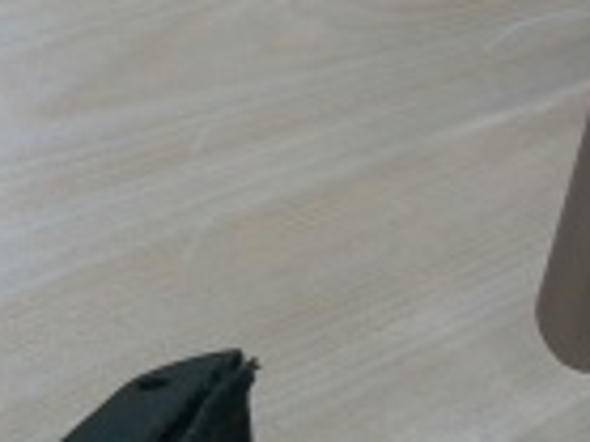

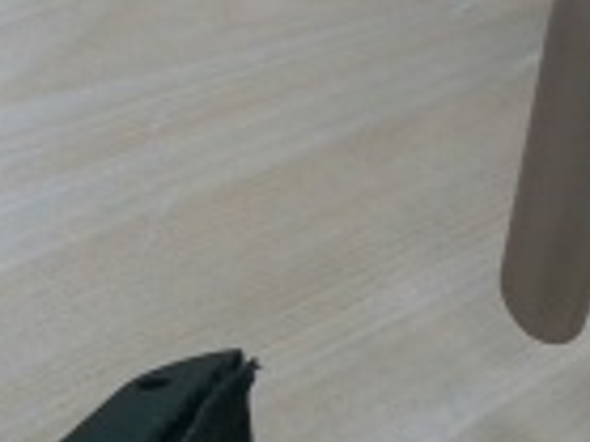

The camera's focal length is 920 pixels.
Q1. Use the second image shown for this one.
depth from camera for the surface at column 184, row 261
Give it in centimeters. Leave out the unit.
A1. 20.0

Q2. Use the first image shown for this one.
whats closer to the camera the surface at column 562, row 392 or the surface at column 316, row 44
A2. surface at column 562, row 392

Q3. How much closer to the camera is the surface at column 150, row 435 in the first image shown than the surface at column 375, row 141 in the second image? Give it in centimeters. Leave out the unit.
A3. 14.2

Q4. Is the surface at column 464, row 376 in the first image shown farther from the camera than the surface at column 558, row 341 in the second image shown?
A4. yes

